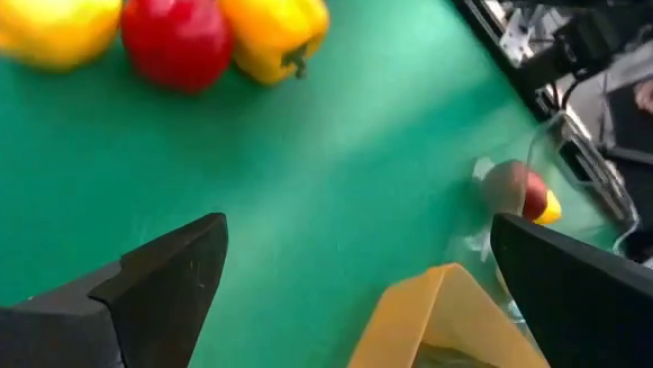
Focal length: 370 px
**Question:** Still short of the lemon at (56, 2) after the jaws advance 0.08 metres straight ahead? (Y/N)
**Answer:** Y.

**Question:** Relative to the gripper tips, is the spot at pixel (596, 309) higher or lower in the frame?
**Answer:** Lower.

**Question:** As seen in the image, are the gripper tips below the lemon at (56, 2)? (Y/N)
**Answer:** Y.

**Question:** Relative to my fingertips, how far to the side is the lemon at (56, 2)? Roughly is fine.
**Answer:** Left: 0.15 metres.

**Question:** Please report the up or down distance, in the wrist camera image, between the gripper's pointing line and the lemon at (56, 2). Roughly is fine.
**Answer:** Up: 0.07 metres.

